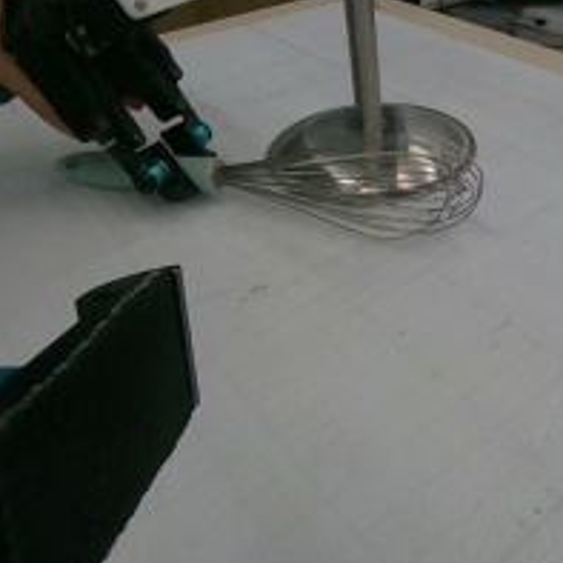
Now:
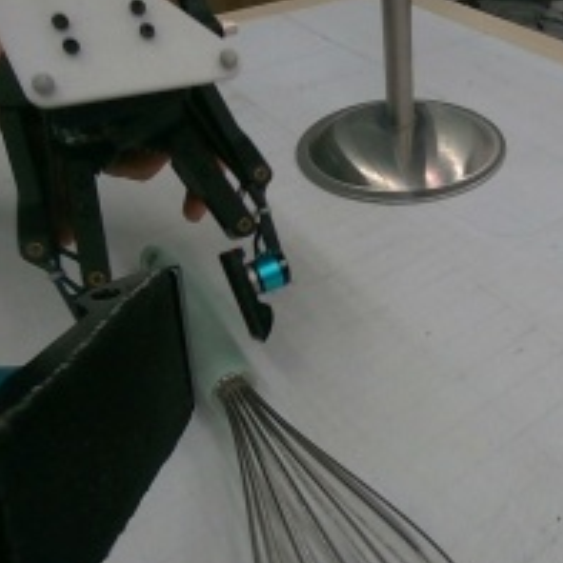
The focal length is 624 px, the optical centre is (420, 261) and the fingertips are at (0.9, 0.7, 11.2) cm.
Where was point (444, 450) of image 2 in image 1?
[420, 447]
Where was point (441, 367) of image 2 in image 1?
[416, 365]
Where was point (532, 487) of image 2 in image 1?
[510, 480]
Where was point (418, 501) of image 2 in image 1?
[395, 500]
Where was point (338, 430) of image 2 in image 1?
[313, 432]
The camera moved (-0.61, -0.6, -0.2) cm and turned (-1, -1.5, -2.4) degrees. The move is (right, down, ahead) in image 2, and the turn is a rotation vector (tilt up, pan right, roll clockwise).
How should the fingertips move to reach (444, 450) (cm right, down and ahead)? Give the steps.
In image 1: (420, 447)
Lens distortion: small, but the parallax is too slight for a reliable depth
Estimated depth ≈ 24.9 cm
Right of the camera = (x - centre x) * depth / focal length = (444 - 420) * 24.9 / 624 = 1.0 cm
Down from the camera = (y - centre y) * depth / focal length = (450 - 261) * 24.9 / 624 = 7.5 cm
Offset = (right, down, depth) - fingertips = (1.0, 7.5, 24.9) - (0.9, 0.7, 11.2) = (0.1, 6.8, 13.7) cm
Would the fingertips close on that exact spot? no
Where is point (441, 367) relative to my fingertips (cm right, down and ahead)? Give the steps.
In image 1: (416, 365)
Lens distortion: small
Corrected for the turn = (416, 365) rotated by (1, 1.5, 2.4) degrees = (428, 354)
Disparity in x = 428 - 441 = -13 px
Pixels from centre = 428 - 420 = 8 px
Depth = (focal length * move right - pixels from centre * move ahead) / disparity = (624 * (-0.61) - 8 * (-0.2)) / (-13) = (-380.64 - (-1.6)) / (-13) = -379.04 / (-13) = 29.2 cm
Right of the camera = (x - centre x) * depth / focal length = (441 - 420) * 29.2 / 624 = 1.0 cm
Down from the camera = (y - centre y) * depth / focal length = (367 - 261) * 29.2 / 624 = 5.0 cm
Offset = (right, down, depth) - fingertips = (1.0, 5.0, 29.2) - (0.9, 0.7, 11.2) = (0.1, 4.3, 18.0) cm
Would the fingertips close on that exact spot? no
